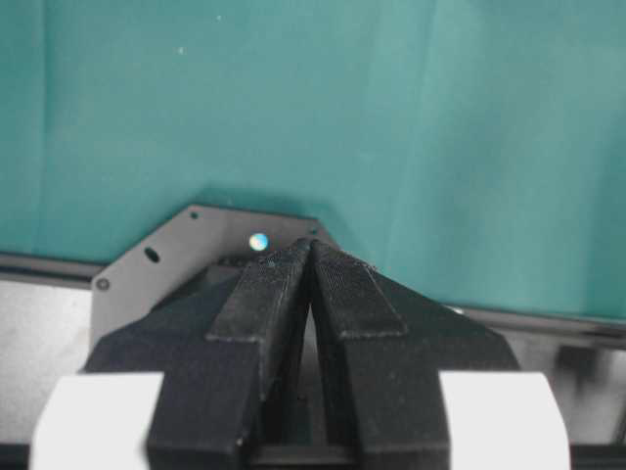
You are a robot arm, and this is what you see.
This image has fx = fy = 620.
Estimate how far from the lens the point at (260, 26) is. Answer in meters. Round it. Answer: About 0.38 m
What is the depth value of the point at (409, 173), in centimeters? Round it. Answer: About 41 cm
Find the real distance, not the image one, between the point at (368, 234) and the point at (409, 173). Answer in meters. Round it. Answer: About 0.05 m
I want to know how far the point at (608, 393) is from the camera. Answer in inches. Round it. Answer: About 19 in
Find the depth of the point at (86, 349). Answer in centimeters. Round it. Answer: About 44 cm
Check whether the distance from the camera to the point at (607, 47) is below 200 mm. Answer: No
